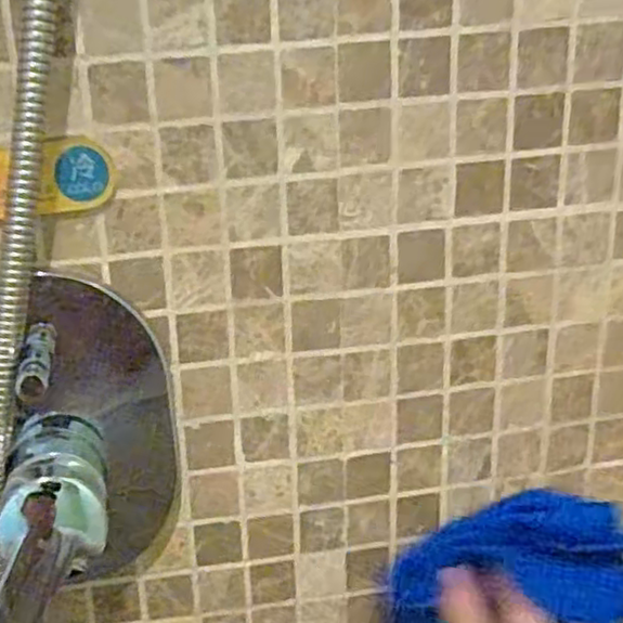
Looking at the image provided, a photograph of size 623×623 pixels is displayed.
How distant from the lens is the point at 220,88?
32.3 centimetres

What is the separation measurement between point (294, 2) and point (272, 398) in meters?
0.177

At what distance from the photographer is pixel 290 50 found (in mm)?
328

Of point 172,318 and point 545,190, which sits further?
point 545,190

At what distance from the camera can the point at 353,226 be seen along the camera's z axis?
352 mm

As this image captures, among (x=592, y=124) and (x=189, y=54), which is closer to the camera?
(x=189, y=54)

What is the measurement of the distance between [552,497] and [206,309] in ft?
0.681

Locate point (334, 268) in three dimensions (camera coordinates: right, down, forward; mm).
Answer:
(9, -20, 354)

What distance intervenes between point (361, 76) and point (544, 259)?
12.8 centimetres

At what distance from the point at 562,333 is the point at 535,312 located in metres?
0.020

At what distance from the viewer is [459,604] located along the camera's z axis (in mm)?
391

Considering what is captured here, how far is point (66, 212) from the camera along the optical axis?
31.1cm

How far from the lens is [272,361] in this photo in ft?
1.160

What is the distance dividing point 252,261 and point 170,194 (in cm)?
4.9

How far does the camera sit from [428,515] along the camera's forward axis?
0.397m

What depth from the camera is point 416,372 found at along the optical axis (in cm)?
37.6

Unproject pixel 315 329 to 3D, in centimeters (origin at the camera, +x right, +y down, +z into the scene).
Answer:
(0.1, 0.9, 35.7)

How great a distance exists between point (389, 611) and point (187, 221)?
23.9 cm

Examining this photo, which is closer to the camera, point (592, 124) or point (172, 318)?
point (172, 318)

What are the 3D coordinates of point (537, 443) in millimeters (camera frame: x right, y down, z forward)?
(116, 71, 406)

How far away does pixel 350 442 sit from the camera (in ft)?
1.227
